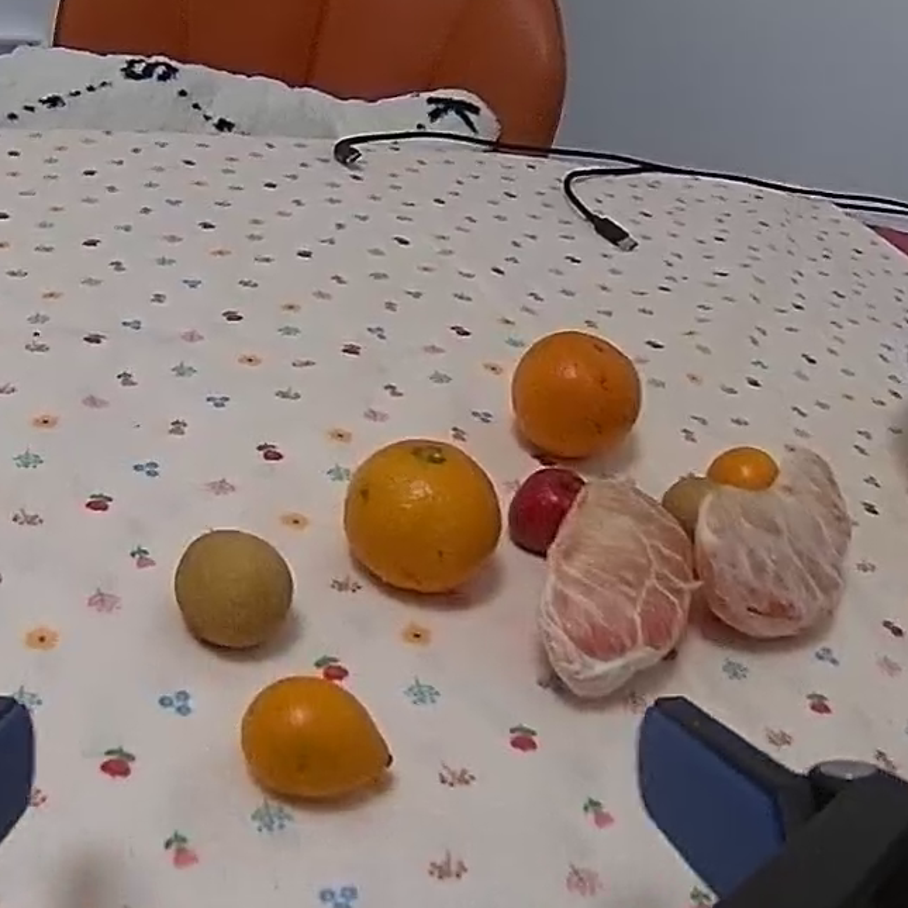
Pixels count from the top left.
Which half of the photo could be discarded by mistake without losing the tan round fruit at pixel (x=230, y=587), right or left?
right
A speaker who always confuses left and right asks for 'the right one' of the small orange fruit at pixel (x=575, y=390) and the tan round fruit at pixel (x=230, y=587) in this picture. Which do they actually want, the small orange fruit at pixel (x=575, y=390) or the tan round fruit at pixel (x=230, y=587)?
the tan round fruit
